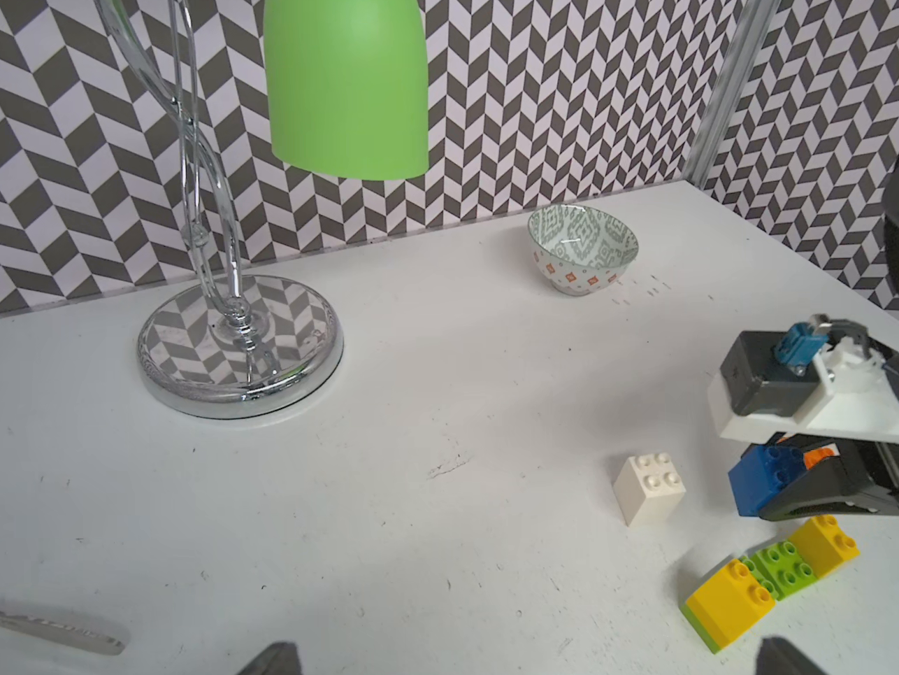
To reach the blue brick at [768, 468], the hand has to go right.
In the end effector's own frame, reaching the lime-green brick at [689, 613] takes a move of 11.8 cm to the right, 16.6 cm down and 13.8 cm forward.
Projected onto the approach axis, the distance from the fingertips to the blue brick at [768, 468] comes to 18.2 cm.
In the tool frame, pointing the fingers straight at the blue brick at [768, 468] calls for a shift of 17.2 cm to the right and 9.5 cm down.
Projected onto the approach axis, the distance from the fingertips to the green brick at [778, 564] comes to 16.4 cm.
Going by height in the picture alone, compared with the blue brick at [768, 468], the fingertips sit lower.
